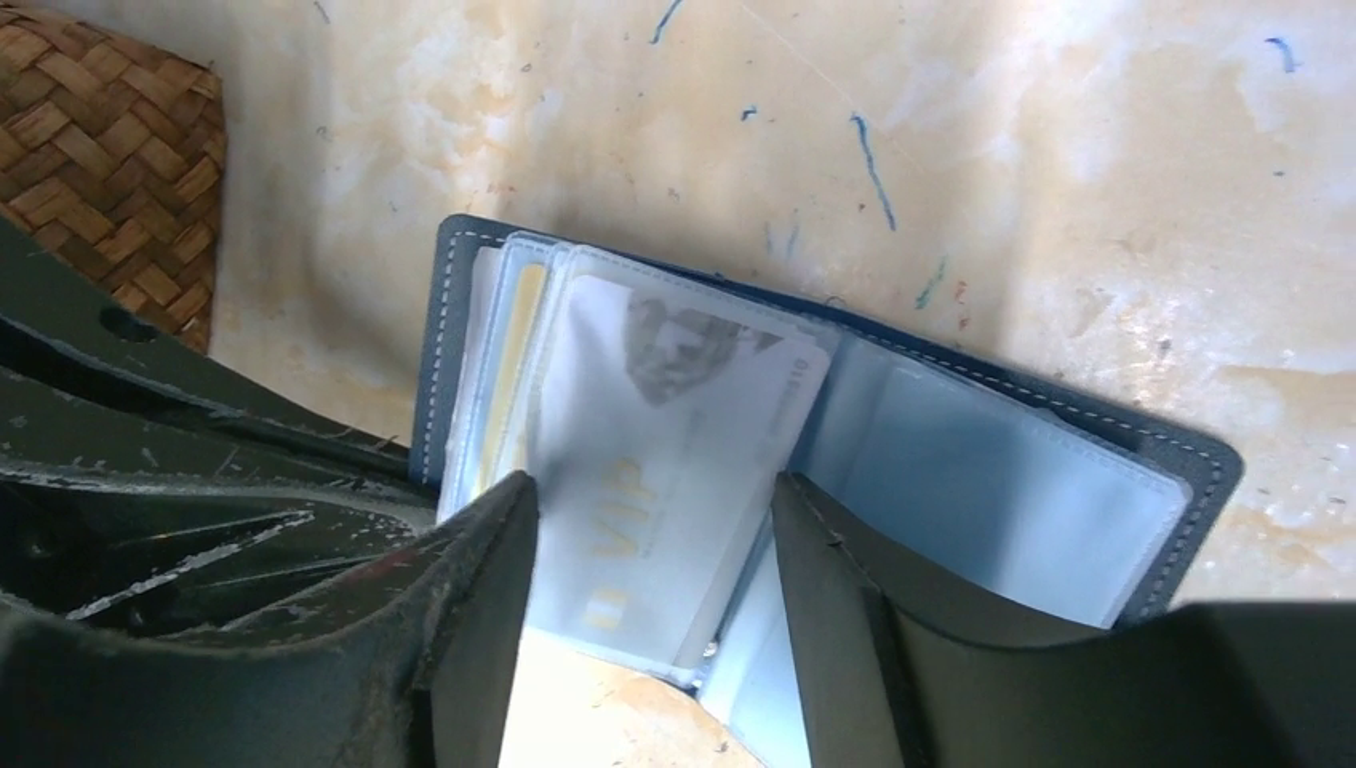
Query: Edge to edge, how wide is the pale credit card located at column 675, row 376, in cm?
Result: 5.3cm.
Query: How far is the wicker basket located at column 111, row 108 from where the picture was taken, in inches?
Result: 6.8in.
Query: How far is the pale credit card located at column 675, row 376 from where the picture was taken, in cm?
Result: 13.5cm.
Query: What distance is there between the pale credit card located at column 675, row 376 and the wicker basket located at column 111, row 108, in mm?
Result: 163mm.
